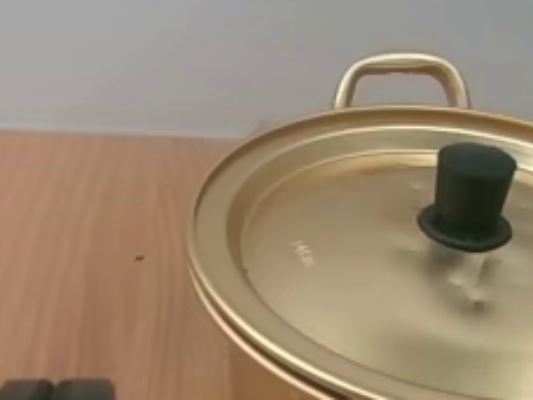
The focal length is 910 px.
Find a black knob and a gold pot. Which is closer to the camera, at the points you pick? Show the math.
Black knob: at (471, 195), depth ≈ 26.3 cm
Gold pot: at (485, 354), depth ≈ 23.6 cm
Depths: 23.6 < 26.3
Answer: gold pot
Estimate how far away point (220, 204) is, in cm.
29.4
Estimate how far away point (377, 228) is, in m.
0.282
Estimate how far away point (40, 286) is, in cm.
38.1
